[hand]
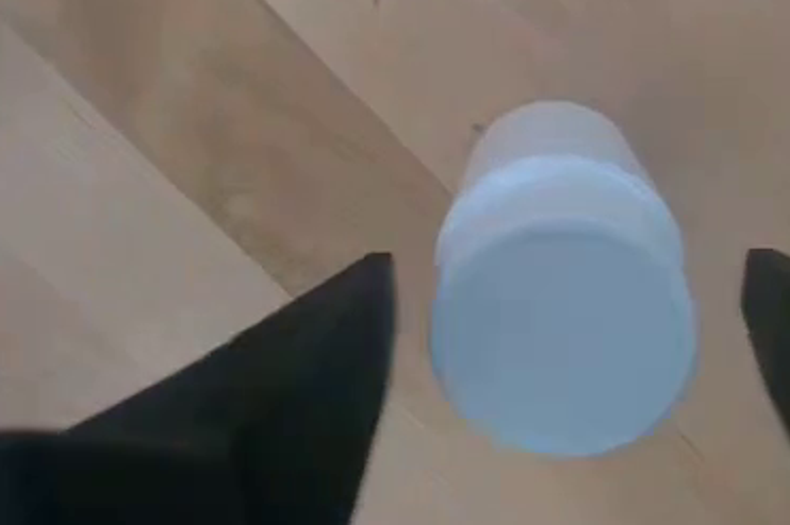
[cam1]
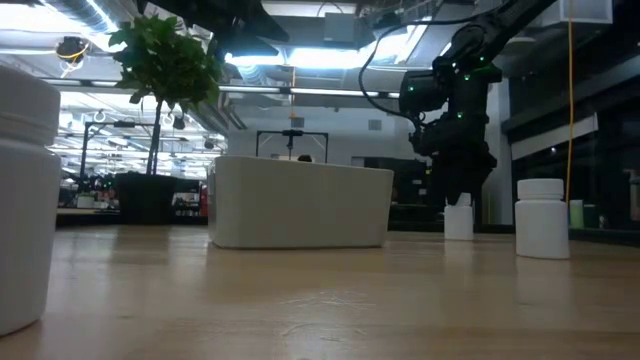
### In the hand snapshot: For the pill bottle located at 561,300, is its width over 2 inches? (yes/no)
no

